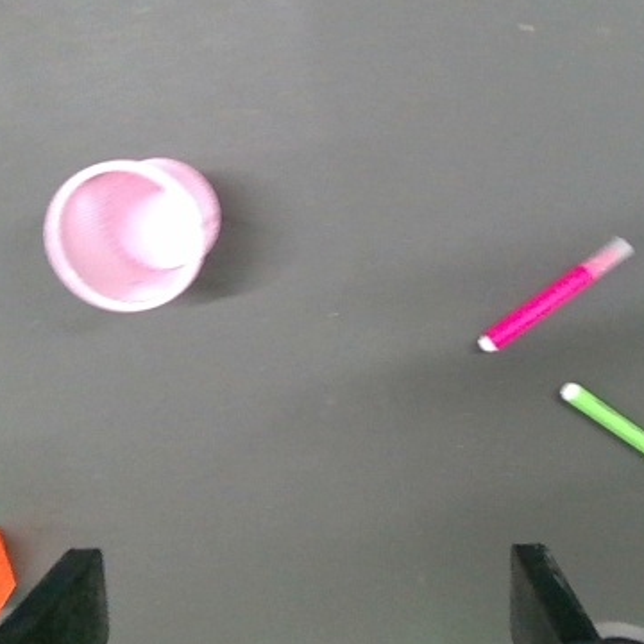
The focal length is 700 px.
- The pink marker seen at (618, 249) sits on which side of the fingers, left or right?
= right
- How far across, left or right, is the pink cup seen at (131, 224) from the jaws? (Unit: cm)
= left 15.2
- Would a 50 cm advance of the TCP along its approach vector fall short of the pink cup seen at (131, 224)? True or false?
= False
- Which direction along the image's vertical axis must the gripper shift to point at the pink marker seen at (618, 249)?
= up
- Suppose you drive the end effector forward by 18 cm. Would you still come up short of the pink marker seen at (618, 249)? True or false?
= True
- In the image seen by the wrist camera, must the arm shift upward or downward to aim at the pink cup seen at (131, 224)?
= up
